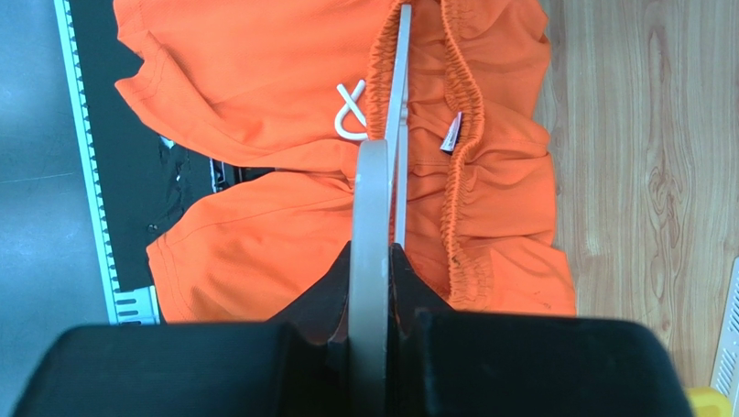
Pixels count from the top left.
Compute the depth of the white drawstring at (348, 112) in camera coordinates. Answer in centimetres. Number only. 33.8
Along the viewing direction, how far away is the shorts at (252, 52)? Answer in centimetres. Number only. 32.3
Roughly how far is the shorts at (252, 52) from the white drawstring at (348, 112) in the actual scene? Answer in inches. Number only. 3.6
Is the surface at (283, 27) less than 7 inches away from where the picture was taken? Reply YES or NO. NO
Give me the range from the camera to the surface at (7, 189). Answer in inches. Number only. 13.3
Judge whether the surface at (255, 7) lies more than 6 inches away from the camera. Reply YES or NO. YES
